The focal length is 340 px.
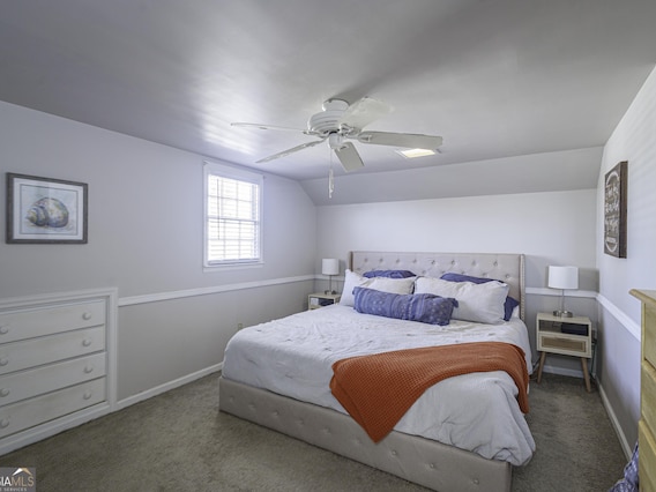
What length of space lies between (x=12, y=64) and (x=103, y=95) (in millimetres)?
454

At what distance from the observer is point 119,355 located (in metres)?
3.08

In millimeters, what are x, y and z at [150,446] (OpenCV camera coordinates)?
(-1281, 1449, 2479)

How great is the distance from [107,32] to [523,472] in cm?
336

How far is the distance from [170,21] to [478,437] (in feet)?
8.33

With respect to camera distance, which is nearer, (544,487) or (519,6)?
(519,6)

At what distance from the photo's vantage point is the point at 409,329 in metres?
3.16

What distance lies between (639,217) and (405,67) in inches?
66.4

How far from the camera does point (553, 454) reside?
2.34m

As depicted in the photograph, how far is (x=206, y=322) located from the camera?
3.86m

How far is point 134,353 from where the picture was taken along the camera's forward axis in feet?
10.5

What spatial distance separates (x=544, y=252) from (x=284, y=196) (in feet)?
11.2

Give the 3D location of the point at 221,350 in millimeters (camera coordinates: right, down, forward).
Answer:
(-1255, 1231, 4025)

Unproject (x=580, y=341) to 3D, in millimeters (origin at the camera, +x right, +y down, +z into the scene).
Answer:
(2483, 937, 3325)

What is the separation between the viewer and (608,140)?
3030 mm

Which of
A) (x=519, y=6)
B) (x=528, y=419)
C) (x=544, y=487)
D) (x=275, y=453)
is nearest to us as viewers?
(x=519, y=6)

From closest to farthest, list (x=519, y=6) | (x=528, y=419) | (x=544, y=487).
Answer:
(x=519, y=6)
(x=544, y=487)
(x=528, y=419)

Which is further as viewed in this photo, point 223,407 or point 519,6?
point 223,407

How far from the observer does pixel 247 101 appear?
90.2 inches

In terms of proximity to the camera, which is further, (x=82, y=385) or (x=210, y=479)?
(x=82, y=385)

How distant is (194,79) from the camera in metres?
2.00

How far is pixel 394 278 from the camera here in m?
4.23

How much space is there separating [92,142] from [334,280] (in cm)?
355
